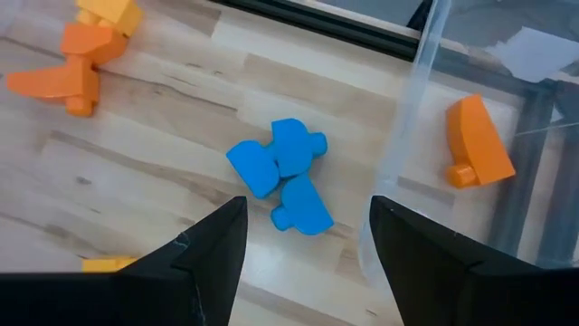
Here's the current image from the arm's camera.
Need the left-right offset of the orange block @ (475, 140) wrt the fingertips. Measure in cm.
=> The lateral move that lines the hand up with the orange block @ (475, 140) is 19.1 cm right.
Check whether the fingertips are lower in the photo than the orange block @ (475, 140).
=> Yes.
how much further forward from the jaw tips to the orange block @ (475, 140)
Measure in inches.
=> Along where the gripper points, the separation between its tips and the orange block @ (475, 140) is 8.2 in.
